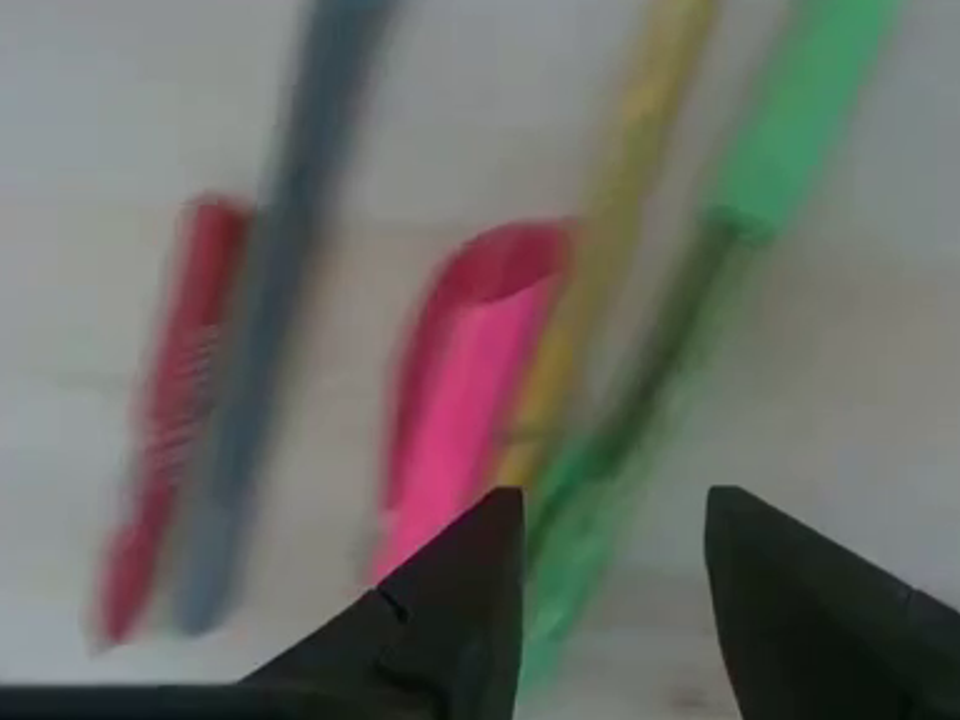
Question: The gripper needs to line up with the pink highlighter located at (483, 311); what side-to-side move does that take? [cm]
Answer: Left 1.9cm

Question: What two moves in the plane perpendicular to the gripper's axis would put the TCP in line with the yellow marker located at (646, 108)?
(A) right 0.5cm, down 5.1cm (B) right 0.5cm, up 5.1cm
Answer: B

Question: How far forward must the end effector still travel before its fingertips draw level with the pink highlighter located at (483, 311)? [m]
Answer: 0.020m

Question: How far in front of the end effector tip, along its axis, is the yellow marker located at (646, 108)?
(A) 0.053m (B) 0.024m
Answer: B

